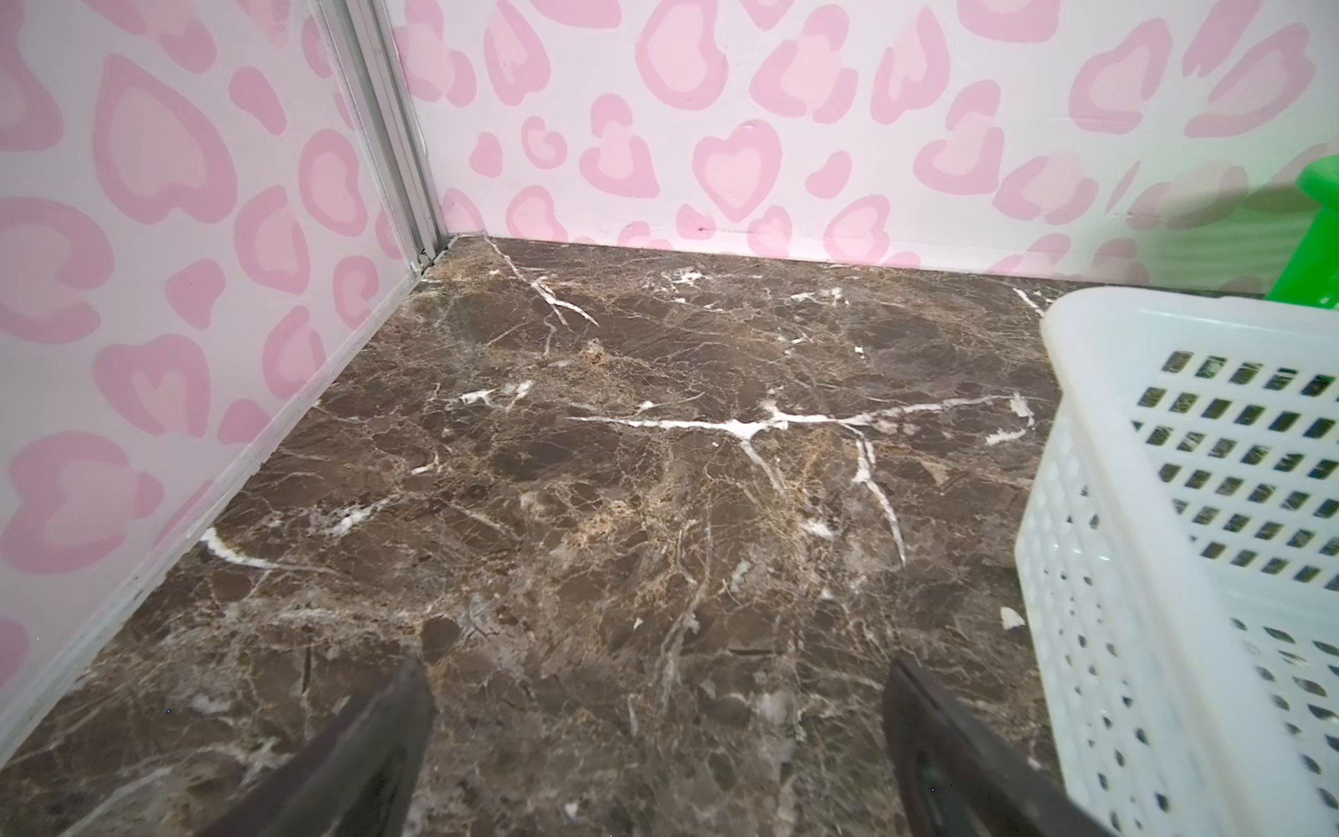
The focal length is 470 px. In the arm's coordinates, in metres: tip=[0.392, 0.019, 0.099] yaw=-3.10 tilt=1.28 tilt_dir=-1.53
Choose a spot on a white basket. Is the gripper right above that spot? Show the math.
White basket: pixel (1178, 547)
Where the gripper would land: (643, 795)
Offset right in the image: about 0.115 m
Offset up in the image: about 0.021 m
Image right, in the arm's axes = (cos(yaw), sin(yaw)) = (cos(-3.10), sin(-3.10)) = (-0.999, -0.042)
Image up, in the arm's axes = (-sin(yaw), cos(yaw)) = (0.042, -0.999)
Move = offset right * image right + offset up * image up = 0.115 * (-0.999, -0.042) + 0.021 * (0.042, -0.999) = (-0.114, -0.026) m
Goal = tip + move = (0.392, 0.019) + (-0.114, -0.026) = (0.278, -0.007) m
Distance to move = sqrt((-0.114)^2 + (-0.026)^2) = 0.117 m
Lined up (within 0.02 m)? 0.117 >= 0.02, so no
